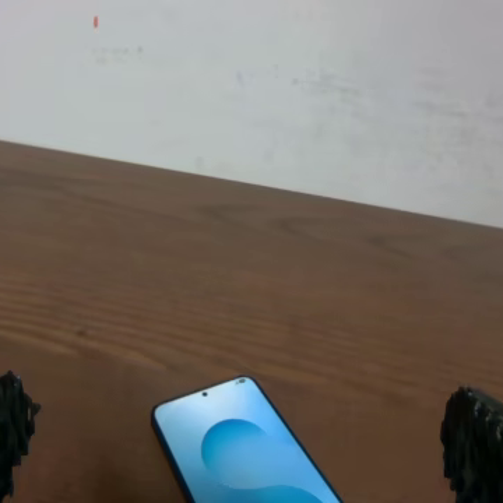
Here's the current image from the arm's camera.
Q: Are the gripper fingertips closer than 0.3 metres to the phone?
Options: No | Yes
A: Yes
